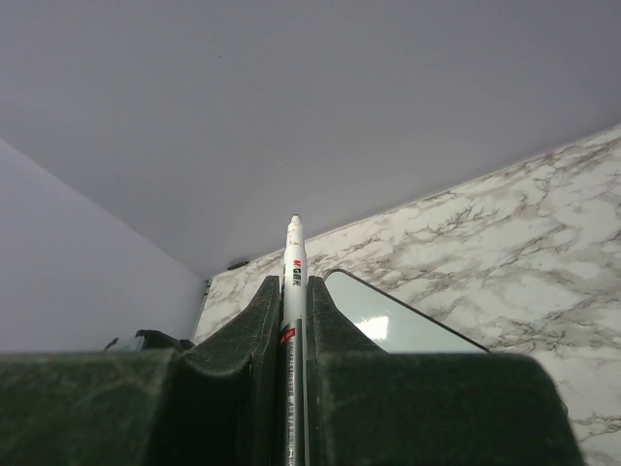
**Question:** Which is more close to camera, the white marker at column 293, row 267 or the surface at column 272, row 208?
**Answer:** The white marker at column 293, row 267.

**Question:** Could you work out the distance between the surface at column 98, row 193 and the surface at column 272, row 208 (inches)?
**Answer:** 18.2 in.

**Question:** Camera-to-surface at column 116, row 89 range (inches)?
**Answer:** 30.2 in.

